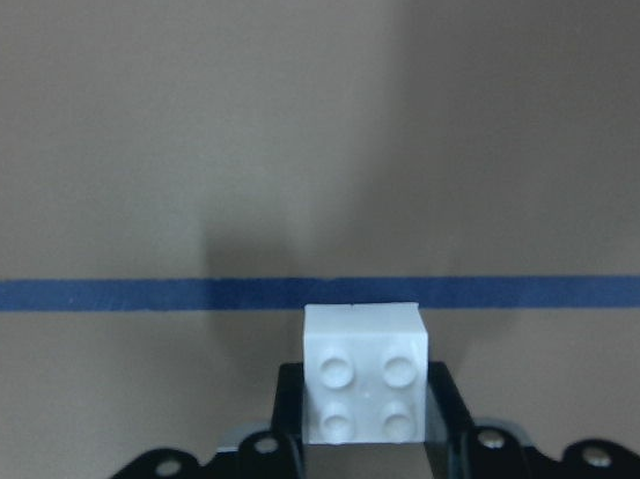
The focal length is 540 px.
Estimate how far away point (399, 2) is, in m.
0.157
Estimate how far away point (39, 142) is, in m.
0.168
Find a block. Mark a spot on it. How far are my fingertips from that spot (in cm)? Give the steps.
Where the fingertips would meet: pixel (361, 395), depth ~ 16.0 cm
Block: pixel (367, 348), depth ~ 14.0 cm
Forward = object depth - fingertip depth = 14.0 - 16.0 = -2.0 cm
Right of the fingertips ~ 0.0 cm
Down from the fingertips ~ -2.0 cm
Total distance = sqrt(forward**2 + right**2 + down**2) = sqrt((-2.0)**2 + 0.0**2 + (-2.0)**2) = 2.8 cm
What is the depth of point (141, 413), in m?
0.185
